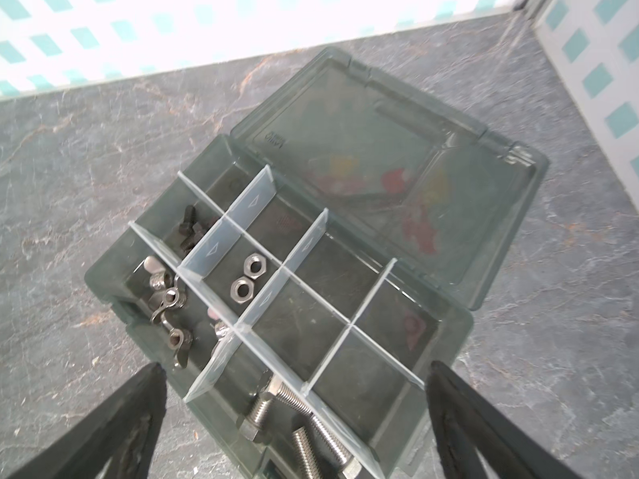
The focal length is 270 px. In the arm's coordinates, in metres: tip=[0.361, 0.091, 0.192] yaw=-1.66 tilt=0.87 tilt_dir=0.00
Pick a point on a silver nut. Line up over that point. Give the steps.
Silver nut: at (255, 264)
Spot straight below the gripper: (313, 362)
Gap right in the picture ≈ -0.059 m
Gap up in the picture ≈ 0.092 m
Picture right, in the arm's axes = (cos(yaw), sin(yaw)) = (cos(-1.66), sin(-1.66)) = (-0.089, -0.996)
Picture up, in the arm's axes = (-sin(yaw), cos(yaw)) = (0.996, -0.089)
Move = gap right * picture right + gap up * picture up = -0.059 * (-0.089, -0.996) + 0.092 * (0.996, -0.089) = (0.097, 0.051) m
Target = tip + move = (0.361, 0.091) + (0.097, 0.051) = (0.458, 0.142) m
Length of the move = sqrt(0.097^2 + 0.051^2) = 0.110 m
Lined up before moving (within 0.02 m)? 0.110 >= 0.02, so no
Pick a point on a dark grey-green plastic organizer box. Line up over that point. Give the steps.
Dark grey-green plastic organizer box: at (356, 182)
Spot straight below the gripper: (313, 362)
Gap right in the picture ≈ 0.057 m
Gap up in the picture ≈ 0.180 m
Picture right, in the arm's axes = (cos(yaw), sin(yaw)) = (cos(-1.66), sin(-1.66)) = (-0.089, -0.996)
Picture up, in the arm's axes = (-sin(yaw), cos(yaw)) = (0.996, -0.089)
Move = gap right * picture right + gap up * picture up = 0.057 * (-0.089, -0.996) + 0.180 * (0.996, -0.089) = (0.174, -0.073) m
Target = tip + move = (0.361, 0.091) + (0.174, -0.073) = (0.535, 0.018) m
Length of the move = sqrt(0.174^2 + (-0.073)^2) = 0.189 m
Lined up before moving (within 0.02 m)? 0.189 >= 0.02, so no
